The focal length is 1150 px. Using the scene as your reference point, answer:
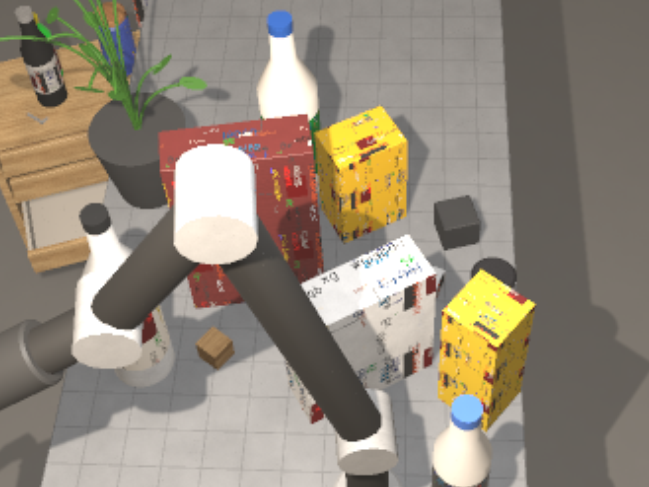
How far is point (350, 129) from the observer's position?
56.29 inches

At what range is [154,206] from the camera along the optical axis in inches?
61.65

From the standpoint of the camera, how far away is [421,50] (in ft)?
5.652

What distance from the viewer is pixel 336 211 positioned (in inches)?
58.61

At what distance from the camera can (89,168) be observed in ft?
7.635

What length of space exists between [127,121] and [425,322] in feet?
1.610

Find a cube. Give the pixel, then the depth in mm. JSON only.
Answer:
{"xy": [456, 221], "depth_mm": 1475}

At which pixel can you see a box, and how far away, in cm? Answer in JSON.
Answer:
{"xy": [484, 346], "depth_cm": 121.3}

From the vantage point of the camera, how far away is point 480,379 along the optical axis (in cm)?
127.2

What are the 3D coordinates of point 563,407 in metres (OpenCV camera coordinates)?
(0.475, 0.325, 2.310)

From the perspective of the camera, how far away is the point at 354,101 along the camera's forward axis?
166.9 centimetres

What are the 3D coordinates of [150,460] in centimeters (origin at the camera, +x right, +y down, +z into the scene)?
(-20.3, 25.3, 135.5)

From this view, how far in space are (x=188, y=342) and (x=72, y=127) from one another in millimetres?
926

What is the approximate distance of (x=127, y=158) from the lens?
1.474m

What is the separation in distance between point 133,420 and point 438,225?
1.509 ft
